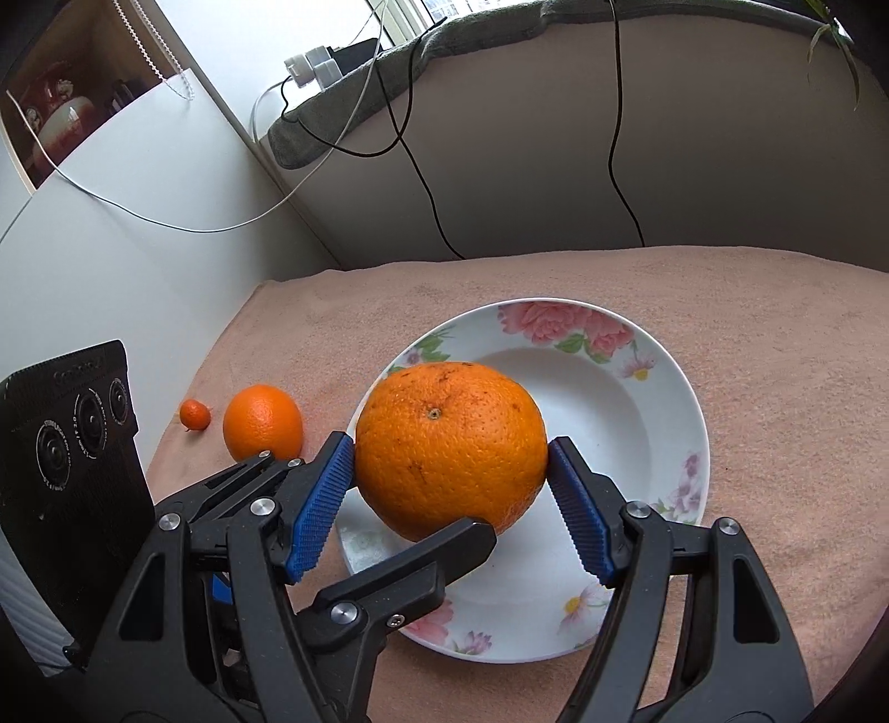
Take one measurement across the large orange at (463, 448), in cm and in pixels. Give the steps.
Actual size ~ 6.5 cm
Endpoints: (354, 459), (547, 440)
Size in pixels = sqrt((547 - 354)**2 + (459 - 440)**2) = 194 px
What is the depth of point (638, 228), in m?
0.321
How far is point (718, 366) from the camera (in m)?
0.142
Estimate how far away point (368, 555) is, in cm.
14.0
